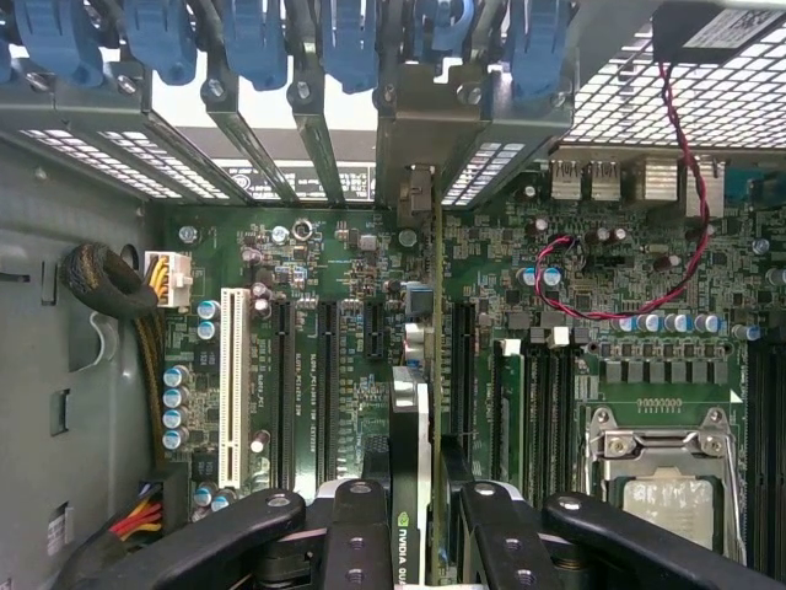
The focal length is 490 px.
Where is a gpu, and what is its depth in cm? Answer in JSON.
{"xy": [412, 424], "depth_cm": 13.8}
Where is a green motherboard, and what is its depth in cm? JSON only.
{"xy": [332, 271], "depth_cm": 22.2}
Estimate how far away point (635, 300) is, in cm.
22.8
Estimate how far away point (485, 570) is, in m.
0.077
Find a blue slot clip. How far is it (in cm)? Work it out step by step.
Position in the image: (350, 42)
Opposite edges: (322, 47), (375, 46)
Size in the image = √((375 − 322)² + (47 − 46)²) = 53 px
Actual size ≈ 1.1 cm
Depth = focal length × actual size ÷ size in the image = 490 × 1.1 ÷ 53 = 10.2 cm
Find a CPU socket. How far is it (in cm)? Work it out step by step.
Position in the image: (663, 492)
Opposite edges: (583, 484), (738, 484)
Size in the image = 738 − 583 = 155 px
Actual size ≈ 7.4 cm
Depth = focal length × actual size ÷ size in the image = 490 × 7.4 ÷ 155 = 23.4 cm
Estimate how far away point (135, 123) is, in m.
0.119
